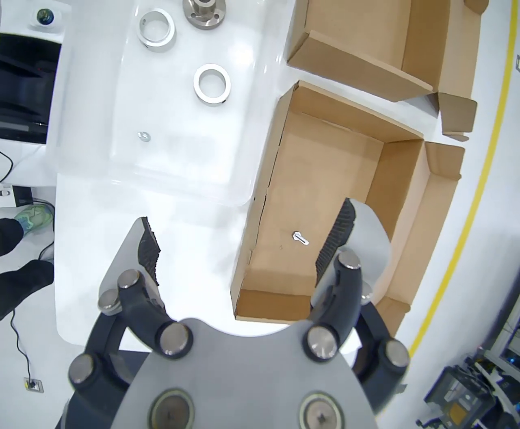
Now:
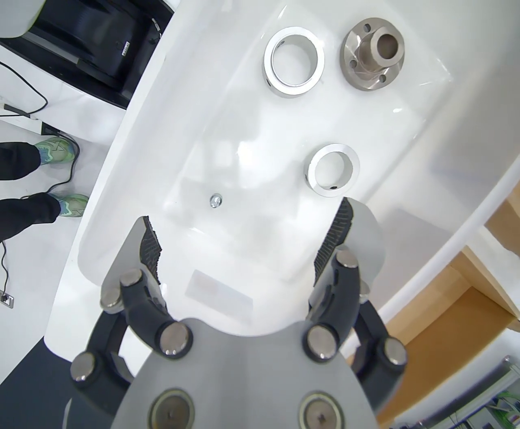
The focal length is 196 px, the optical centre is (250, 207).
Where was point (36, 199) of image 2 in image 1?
[29, 266]
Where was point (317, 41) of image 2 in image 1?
[162, 10]
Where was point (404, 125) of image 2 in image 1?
[249, 40]
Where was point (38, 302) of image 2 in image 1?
[65, 375]
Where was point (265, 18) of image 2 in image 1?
[130, 12]
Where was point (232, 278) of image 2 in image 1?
[186, 198]
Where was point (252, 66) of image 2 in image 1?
[132, 41]
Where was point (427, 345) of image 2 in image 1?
[372, 202]
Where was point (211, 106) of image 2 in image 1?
[116, 74]
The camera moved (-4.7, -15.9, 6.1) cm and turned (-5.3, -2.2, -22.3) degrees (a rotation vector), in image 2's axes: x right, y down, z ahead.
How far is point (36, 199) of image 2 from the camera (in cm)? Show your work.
Match in image 1: (29, 266)
Lens distortion: too large to triangulate
Depth by eye ≈ 79.6 cm
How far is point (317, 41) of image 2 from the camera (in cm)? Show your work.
Match in image 1: (162, 10)
Lens distortion: too large to triangulate
Depth by eye ≈ 14.8 cm
